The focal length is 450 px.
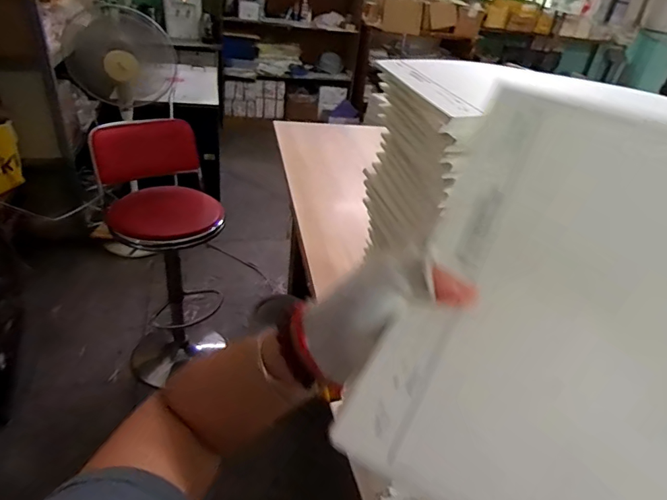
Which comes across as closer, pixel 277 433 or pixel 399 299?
pixel 399 299

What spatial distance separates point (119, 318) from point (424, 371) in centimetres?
198.1

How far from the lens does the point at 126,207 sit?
1.544 meters

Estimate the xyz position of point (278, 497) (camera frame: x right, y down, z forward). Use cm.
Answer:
(-16.2, 73.8, 135.0)

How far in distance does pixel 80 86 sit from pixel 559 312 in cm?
279.6

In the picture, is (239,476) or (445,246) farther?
(239,476)

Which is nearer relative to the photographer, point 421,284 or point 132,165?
point 421,284

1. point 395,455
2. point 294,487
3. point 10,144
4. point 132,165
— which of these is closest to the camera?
point 395,455

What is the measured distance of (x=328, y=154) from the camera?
2.123m

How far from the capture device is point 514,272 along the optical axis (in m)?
0.289

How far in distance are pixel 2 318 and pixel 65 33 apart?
1482mm

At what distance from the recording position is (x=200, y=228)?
1536 millimetres

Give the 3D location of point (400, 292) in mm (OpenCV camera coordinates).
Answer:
(41, 26, 269)

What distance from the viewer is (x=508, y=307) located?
0.285m

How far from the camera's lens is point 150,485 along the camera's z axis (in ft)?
0.949

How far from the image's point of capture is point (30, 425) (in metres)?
1.512

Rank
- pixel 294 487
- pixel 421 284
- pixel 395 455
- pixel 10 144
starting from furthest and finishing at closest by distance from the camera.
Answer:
pixel 10 144 → pixel 294 487 → pixel 421 284 → pixel 395 455

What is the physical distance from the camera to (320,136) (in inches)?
81.84

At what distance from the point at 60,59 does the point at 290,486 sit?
216.4 cm

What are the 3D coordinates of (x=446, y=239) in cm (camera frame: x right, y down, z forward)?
(7.2, -0.7, 28.4)

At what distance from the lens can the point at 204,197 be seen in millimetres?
1592

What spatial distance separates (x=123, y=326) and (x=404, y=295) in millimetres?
1939

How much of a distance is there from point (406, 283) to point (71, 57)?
2675 mm
